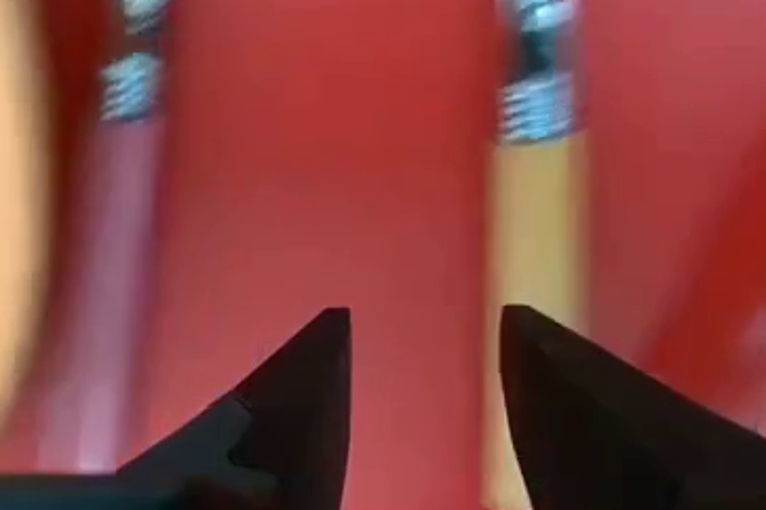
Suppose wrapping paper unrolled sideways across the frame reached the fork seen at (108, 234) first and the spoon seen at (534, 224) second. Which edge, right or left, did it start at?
left
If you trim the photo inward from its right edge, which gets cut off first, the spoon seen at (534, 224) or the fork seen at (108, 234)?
the spoon
